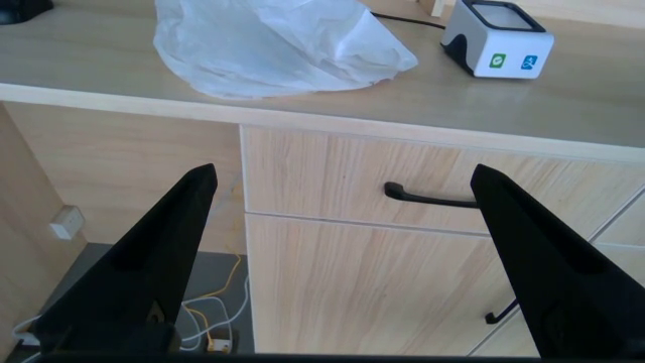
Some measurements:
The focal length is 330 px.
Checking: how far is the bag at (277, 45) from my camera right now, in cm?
28.4 cm
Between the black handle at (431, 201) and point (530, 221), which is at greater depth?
The black handle at (431, 201)
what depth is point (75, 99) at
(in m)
0.301 m
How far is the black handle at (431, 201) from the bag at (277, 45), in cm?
22.1 cm
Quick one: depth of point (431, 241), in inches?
16.8 in
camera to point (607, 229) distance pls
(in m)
0.405 m
